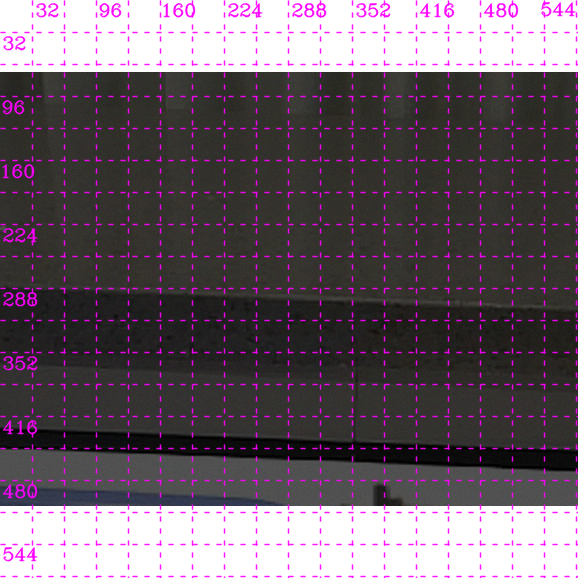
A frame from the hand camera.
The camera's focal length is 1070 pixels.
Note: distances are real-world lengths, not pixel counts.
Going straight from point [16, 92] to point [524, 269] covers 71.3 cm.
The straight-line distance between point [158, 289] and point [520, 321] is 19.1 cm.
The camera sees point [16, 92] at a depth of 115.0 cm.
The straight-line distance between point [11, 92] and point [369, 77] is 37.3 cm.
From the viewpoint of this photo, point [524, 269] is 60.4 cm away.
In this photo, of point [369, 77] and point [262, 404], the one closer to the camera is point [262, 404].
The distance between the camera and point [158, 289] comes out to 57.1 cm.
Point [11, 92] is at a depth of 114.8 cm.
